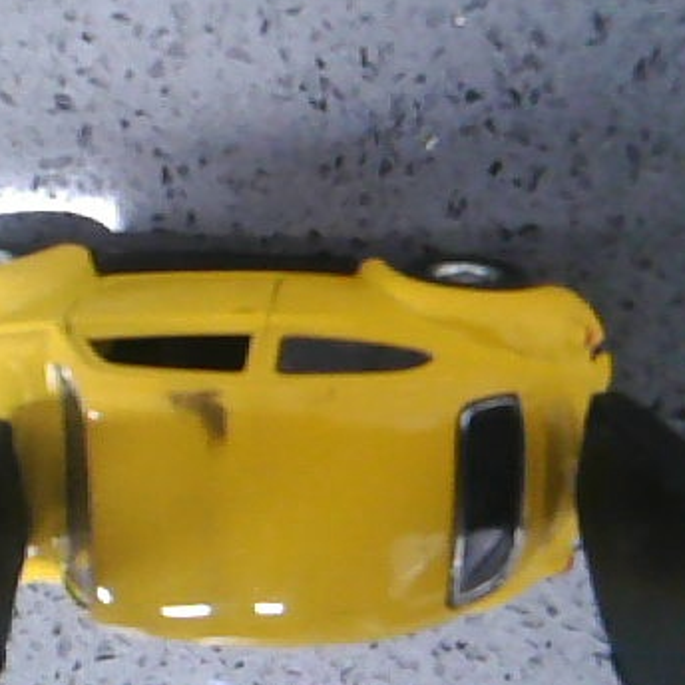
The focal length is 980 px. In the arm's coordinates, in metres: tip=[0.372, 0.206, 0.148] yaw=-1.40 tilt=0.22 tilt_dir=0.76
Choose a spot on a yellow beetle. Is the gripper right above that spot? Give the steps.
Yellow beetle: at (279, 451)
Going straight down, the gripper lands at: (317, 483)
Gap right in the picture ≈ -0.004 m
Gap up in the picture ≈ 0.007 m
Picture right, in the arm's axes = (cos(yaw), sin(yaw)) = (cos(-1.40), sin(-1.40)) = (0.170, -0.985)
Picture up, in the arm's axes = (-sin(yaw), cos(yaw)) = (0.985, 0.170)
Move = gap right * picture right + gap up * picture up = -0.004 * (0.170, -0.985) + 0.007 * (0.985, 0.170) = (0.006, 0.005) m
Goal = tip + move = (0.372, 0.206) + (0.006, 0.005) = (0.378, 0.211) m
Distance to move = sqrt(0.006^2 + 0.005^2) = 0.008 m
Lined up (within 0.02 m)? 0.008 < 0.02, so yes
